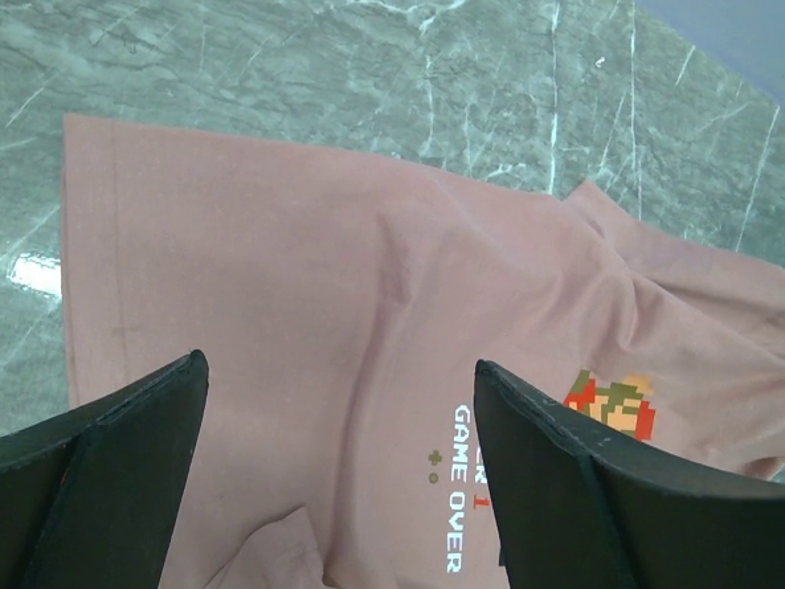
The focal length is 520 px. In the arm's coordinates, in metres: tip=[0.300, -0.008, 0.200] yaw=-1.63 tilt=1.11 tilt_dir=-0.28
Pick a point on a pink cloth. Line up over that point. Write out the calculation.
Pink cloth: pixel (344, 283)
Going straight down, the gripper lands at: (226, 383)
Gap right in the image ≈ 0.074 m
Gap up in the image ≈ 0.070 m
Image right, in the arm's axes = (cos(yaw), sin(yaw)) = (cos(-1.63), sin(-1.63)) = (-0.059, -0.998)
Image up, in the arm's axes = (-sin(yaw), cos(yaw)) = (0.998, -0.059)
Move = gap right · image right + gap up · image up = 0.074 · (-0.059, -0.998) + 0.070 · (0.998, -0.059) = (0.065, -0.078) m
New position = tip + move = (0.300, -0.008) + (0.065, -0.078) = (0.365, -0.086) m
Length of the move = √(0.065² + (-0.078)²) = 0.102 m
Already lined up (within 0.02 m)? 0.102 ≥ 0.02, so no
